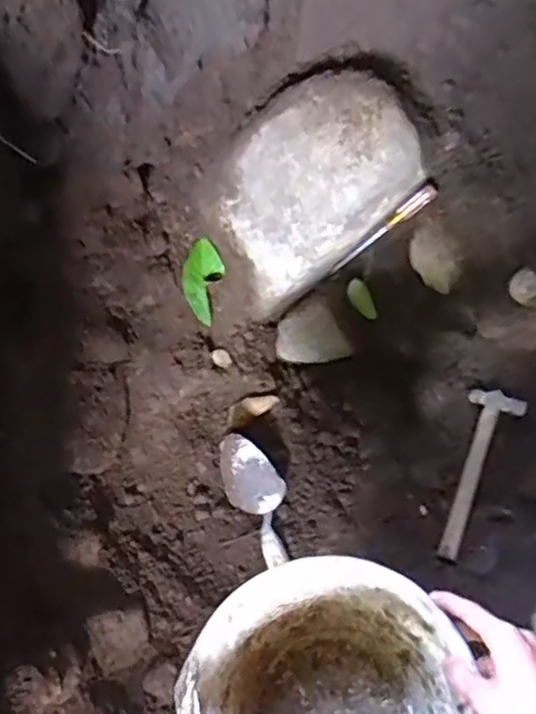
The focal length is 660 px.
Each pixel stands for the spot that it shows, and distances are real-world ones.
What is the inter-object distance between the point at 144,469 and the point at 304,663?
43.5 cm

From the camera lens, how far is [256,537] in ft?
3.334

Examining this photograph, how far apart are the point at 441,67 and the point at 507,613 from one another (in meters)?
0.780

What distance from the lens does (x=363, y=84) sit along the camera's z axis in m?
0.930

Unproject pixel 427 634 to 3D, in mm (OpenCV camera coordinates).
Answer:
(143, 249, 576)

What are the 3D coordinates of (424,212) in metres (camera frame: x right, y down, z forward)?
(0.236, -0.215, 1.038)

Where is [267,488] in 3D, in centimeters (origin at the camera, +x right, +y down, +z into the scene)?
(-0.1, 20.7, 102.1)

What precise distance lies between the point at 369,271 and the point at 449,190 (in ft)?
0.532

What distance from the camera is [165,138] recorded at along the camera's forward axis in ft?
3.202

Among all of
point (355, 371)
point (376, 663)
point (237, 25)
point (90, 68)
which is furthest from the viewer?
point (355, 371)

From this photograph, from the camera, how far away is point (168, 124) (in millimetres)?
954

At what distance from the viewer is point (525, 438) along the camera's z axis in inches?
39.03

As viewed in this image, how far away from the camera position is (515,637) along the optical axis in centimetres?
49.6

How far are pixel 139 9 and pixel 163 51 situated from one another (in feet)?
0.185

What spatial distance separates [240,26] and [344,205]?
0.262 meters

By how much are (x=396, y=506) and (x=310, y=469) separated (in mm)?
147

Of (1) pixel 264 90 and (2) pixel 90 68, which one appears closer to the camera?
(2) pixel 90 68

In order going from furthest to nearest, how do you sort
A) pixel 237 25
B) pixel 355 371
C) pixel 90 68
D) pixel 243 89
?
pixel 355 371 → pixel 243 89 → pixel 237 25 → pixel 90 68

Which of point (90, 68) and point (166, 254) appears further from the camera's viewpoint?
point (166, 254)

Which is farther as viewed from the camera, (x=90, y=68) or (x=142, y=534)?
(x=142, y=534)

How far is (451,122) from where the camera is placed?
100.6 centimetres

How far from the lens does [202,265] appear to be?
1.057 meters

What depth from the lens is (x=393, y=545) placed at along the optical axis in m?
1.000
